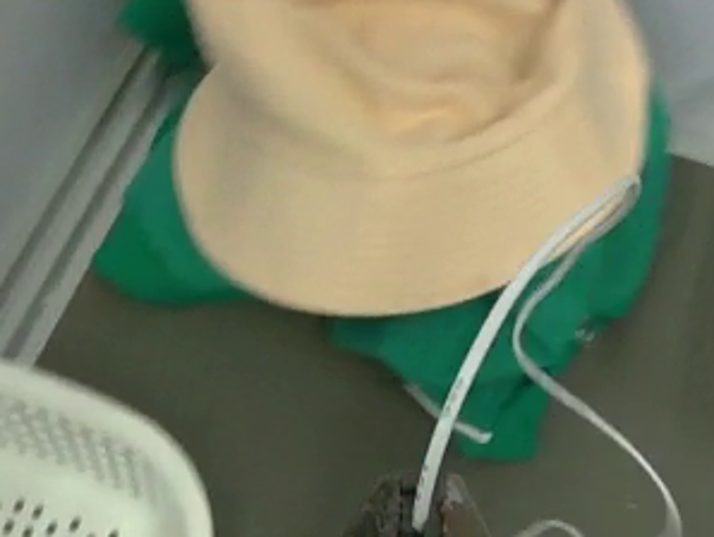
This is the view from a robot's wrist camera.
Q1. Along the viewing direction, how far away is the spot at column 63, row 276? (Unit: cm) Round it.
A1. 58

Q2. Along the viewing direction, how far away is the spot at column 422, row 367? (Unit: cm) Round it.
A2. 47

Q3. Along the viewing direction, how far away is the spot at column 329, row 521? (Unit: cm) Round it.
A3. 49

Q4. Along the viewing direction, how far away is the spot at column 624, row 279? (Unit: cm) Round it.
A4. 52

